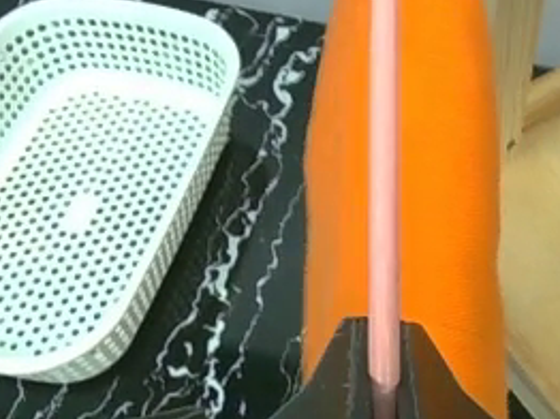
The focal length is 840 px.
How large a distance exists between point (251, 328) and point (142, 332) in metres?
0.088

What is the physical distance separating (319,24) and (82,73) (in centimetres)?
23.9

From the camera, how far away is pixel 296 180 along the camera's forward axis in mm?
761

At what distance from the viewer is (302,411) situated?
9.9cm

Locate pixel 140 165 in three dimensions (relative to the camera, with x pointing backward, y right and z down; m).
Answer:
(-0.785, -0.124, -0.039)

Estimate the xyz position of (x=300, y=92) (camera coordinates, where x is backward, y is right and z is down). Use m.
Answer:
(-0.820, 0.021, -0.113)

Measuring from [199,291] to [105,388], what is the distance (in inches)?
4.15

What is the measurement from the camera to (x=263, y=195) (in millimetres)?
756

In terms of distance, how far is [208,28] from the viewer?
0.758m

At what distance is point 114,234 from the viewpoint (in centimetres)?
74.4

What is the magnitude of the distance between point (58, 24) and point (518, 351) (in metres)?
0.515

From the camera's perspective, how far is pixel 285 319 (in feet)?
2.236

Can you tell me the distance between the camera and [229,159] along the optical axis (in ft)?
2.569

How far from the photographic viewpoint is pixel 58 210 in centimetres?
76.7

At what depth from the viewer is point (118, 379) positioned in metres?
0.672

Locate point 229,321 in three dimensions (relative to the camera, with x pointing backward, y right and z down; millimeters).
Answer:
(-687, -39, 91)
